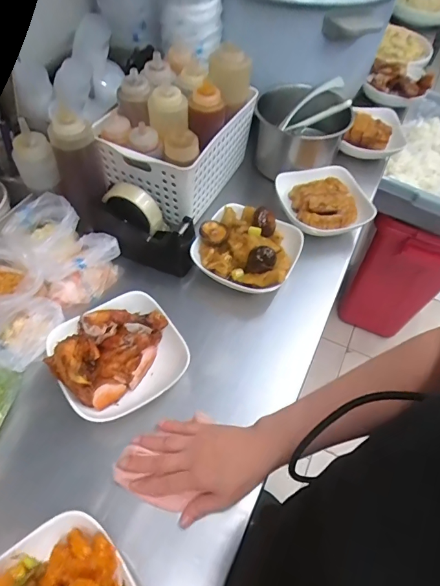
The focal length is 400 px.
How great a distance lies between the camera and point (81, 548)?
0.362 m

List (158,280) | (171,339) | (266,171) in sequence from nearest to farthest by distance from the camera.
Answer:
(171,339) < (158,280) < (266,171)

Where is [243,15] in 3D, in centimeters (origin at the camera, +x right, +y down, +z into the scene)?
(5.5, -64.8, 93.5)

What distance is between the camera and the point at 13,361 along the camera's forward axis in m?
0.492

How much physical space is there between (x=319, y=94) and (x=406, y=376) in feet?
2.032

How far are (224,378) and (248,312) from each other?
0.672ft

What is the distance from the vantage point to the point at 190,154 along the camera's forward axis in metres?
0.561

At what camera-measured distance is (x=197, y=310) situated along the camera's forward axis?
26.75 inches

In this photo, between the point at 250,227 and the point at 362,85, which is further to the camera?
the point at 362,85

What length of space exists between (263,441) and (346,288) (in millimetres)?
1066

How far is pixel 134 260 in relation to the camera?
636 millimetres

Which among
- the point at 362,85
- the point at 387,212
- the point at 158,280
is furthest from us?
the point at 387,212

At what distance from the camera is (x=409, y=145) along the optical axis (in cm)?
121.3

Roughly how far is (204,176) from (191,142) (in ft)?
0.208

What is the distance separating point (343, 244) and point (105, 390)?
1.547 ft

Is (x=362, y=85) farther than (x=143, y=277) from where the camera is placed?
Yes

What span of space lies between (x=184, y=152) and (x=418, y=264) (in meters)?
0.898

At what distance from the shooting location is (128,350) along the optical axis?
0.481 meters

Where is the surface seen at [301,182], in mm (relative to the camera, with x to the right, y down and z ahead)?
(143, -194, 701)

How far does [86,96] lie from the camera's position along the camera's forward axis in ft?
2.112

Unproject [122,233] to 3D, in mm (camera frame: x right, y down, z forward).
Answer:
(-148, -91, 608)

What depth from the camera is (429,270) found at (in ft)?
3.885
